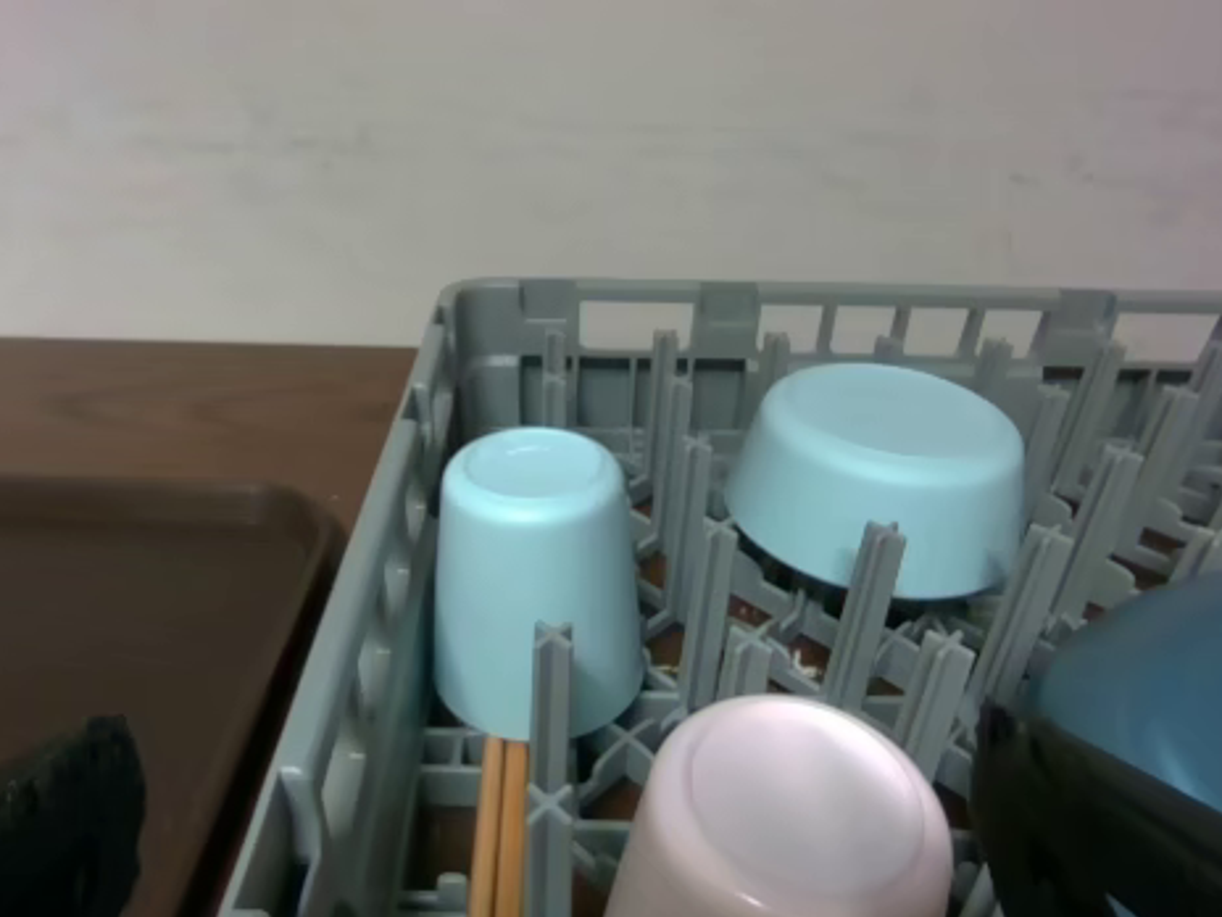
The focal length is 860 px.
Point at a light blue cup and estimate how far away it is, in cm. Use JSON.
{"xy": [535, 536], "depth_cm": 24.9}
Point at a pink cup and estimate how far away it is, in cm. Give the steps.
Pixel: (788, 855)
Opposite edges: (636, 822), (944, 822)
Size in pixels = 944 − 636 = 308 px
True size ≈ 5.8 cm
Distance from the camera = focal length × true size / size in pixels = 860 × 5.8 / 308 = 16.2 cm
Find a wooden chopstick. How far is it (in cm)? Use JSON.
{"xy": [488, 807], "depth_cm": 26.1}
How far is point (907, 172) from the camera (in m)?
0.541
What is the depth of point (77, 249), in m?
0.597
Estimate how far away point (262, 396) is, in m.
0.552
